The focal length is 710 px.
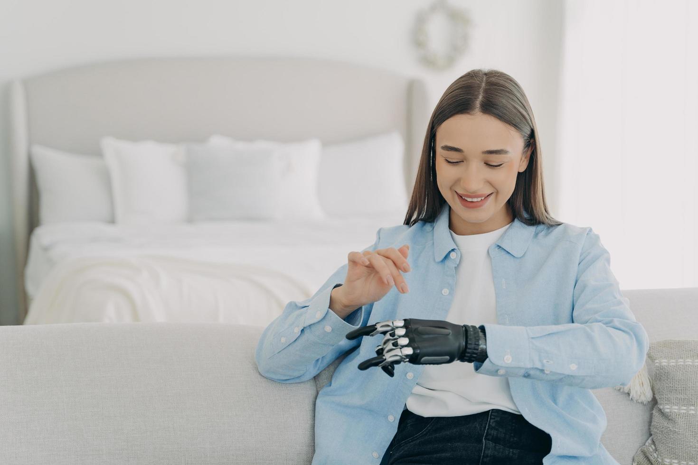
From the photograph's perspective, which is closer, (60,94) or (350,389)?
(350,389)

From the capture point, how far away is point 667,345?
1.50 metres

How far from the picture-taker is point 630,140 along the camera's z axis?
12.5 ft

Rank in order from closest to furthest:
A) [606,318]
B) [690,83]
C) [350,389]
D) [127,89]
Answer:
[606,318]
[350,389]
[690,83]
[127,89]

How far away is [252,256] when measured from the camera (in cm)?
272

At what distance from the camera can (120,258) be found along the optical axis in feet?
8.38

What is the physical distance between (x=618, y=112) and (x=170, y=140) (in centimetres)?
253

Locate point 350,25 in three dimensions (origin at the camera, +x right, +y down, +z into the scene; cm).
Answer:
(1, -127, 439)

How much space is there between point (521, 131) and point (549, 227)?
0.21m

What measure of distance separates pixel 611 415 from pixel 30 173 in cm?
347

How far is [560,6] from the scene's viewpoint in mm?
4566

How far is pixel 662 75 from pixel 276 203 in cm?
208

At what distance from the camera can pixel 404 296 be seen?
54.7 inches

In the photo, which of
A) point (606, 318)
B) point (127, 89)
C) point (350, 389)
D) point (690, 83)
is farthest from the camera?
point (127, 89)

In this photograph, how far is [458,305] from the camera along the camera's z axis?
135 cm

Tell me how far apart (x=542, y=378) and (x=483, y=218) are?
0.35m

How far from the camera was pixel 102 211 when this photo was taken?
3855mm

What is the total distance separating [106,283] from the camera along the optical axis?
2.33 metres

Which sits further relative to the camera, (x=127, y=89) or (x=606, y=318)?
(x=127, y=89)

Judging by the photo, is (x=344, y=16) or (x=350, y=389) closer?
(x=350, y=389)

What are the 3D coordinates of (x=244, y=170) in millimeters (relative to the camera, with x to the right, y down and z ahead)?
(-551, -326, 3760)

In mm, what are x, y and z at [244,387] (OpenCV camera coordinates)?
(-201, 299, 1381)

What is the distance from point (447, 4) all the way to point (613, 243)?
1.78 metres
